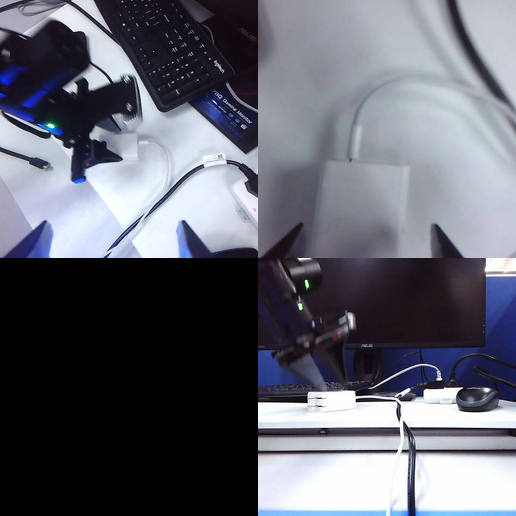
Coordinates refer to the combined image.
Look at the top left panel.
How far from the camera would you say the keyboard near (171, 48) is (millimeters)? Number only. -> 470
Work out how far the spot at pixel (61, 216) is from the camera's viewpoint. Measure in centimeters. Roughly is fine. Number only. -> 46
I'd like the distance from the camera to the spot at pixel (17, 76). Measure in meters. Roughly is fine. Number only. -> 0.23
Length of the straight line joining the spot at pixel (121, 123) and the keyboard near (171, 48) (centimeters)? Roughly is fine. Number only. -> 18
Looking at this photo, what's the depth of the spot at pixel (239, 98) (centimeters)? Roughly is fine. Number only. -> 44
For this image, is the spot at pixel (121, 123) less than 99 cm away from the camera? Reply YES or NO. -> YES.
